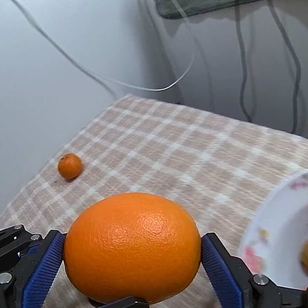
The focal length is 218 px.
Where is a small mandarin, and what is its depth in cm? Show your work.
Location: (69, 166)
Opposite edges: (61, 157), (79, 175)
Size in pixels = √((79 − 61)² + (175 − 157)²) = 25 px
Real size ≈ 3.9 cm
Depth = focal length × real size / size in pixels = 218 × 3.9 / 25 = 34.0 cm
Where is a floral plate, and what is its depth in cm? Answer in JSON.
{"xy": [287, 202], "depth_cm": 14.3}
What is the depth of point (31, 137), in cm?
36.6
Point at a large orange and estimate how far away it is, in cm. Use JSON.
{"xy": [132, 246], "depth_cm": 9.1}
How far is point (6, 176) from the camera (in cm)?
35.7
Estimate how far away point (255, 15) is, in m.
0.244
